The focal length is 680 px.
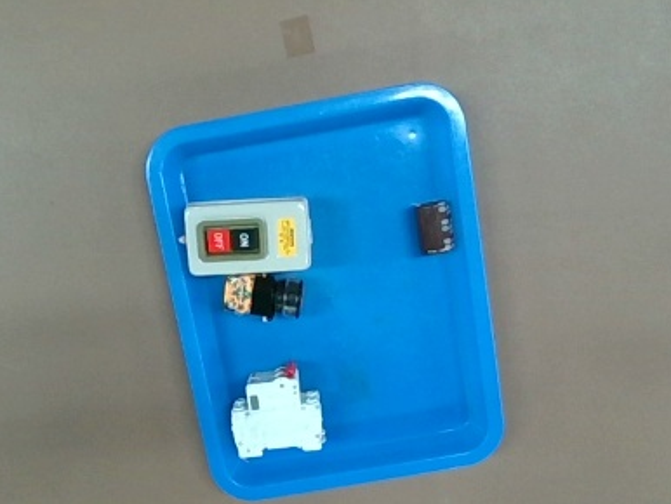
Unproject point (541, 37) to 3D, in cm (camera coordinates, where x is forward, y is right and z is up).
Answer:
(58.1, 16.9, 17.6)

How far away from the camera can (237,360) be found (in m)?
0.601

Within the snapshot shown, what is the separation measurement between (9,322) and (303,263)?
27.7 centimetres

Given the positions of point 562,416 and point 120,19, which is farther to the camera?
point 562,416

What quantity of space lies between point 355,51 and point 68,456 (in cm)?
44.7

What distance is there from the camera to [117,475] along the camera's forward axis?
610 mm

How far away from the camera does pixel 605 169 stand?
597 mm

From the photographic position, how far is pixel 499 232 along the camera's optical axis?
60.0 cm

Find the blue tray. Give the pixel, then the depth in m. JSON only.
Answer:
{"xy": [379, 318], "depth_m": 0.604}

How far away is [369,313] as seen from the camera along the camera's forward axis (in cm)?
60.2

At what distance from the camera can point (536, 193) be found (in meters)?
0.597

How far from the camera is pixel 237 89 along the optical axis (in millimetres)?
575

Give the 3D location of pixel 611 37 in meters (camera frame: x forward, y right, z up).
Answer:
(0.584, 0.227, 0.176)

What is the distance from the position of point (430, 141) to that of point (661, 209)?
0.693ft

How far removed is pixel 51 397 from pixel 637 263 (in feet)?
1.778

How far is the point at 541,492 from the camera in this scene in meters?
0.632
